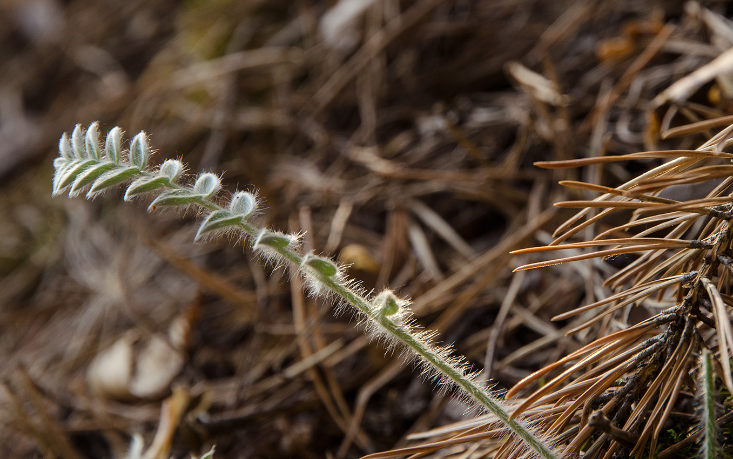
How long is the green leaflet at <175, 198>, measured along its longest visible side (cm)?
1.1
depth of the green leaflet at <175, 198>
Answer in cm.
12.2
